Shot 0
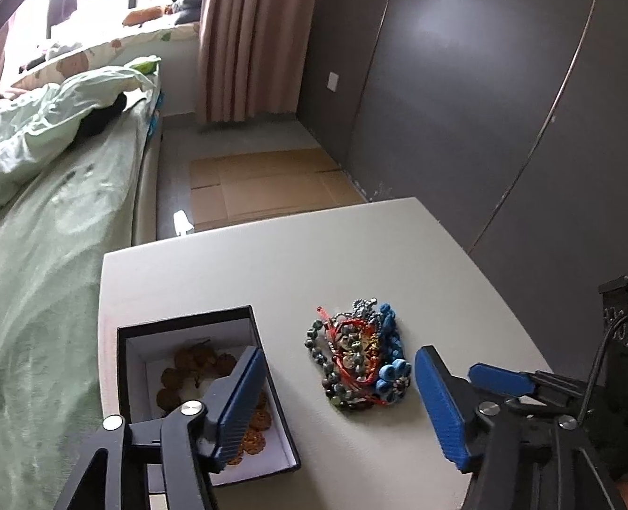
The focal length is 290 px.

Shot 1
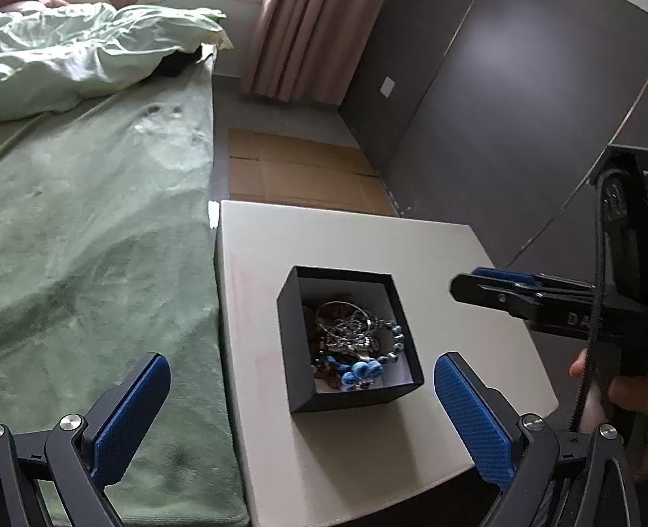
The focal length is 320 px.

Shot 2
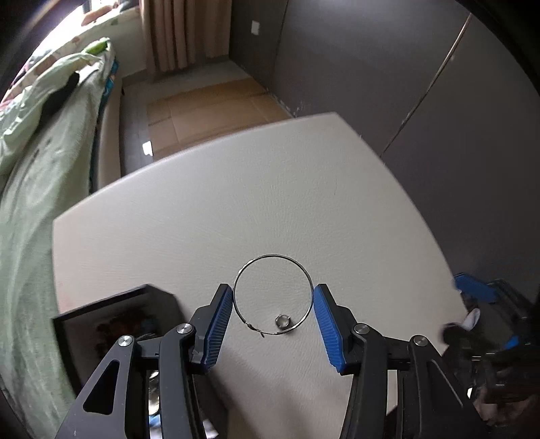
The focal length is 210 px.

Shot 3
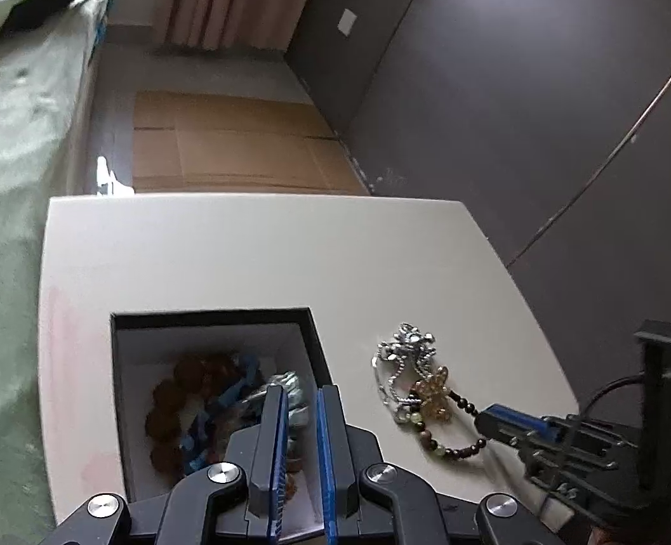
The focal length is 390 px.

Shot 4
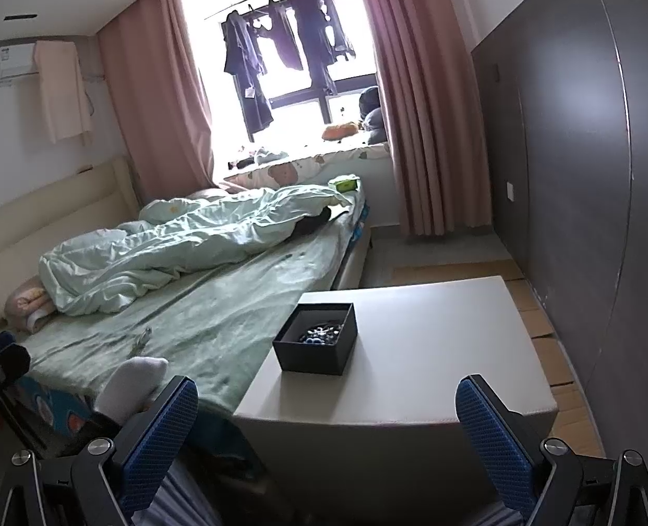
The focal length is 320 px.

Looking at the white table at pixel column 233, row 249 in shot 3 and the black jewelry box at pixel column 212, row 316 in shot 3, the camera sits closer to the black jewelry box.
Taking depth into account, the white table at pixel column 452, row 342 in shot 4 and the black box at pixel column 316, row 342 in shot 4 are 21.2 centimetres apart.
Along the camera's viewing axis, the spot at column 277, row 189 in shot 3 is 103.6 centimetres out.
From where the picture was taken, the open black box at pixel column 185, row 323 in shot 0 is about 18.6 centimetres away.
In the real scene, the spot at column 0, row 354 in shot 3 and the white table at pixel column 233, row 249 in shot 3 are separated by 18.2 centimetres, point to point.
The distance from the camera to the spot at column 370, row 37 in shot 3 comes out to 110.5 centimetres.
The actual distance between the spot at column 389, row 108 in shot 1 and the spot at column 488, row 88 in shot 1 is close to 57.7 centimetres.
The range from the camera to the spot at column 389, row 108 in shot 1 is 132.7 centimetres.
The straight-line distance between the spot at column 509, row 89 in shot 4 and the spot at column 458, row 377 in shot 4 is 133.5 centimetres.
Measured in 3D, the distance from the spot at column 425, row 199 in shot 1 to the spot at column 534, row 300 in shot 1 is 108.0 centimetres.
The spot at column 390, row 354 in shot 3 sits 27.9 centimetres from the camera.
